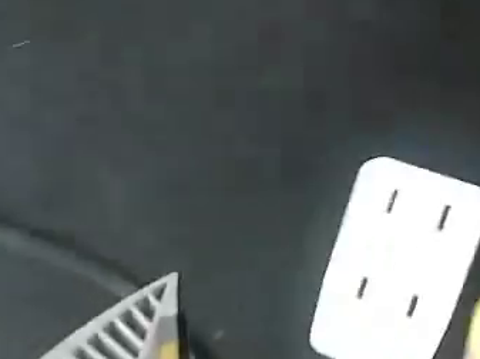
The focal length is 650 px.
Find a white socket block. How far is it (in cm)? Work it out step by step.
Location: (402, 274)
Opposite edges: (331, 261), (456, 303)
Span in pixels = √((456 - 331)² + (303 - 261)²) = 132 px
True span ≈ 3.3 cm
Distance = focal length × true span / span in pixels = 650 × 3.3 / 132 = 16.2 cm
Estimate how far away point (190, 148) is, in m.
0.186
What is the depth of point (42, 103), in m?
0.197
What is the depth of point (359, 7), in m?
0.179
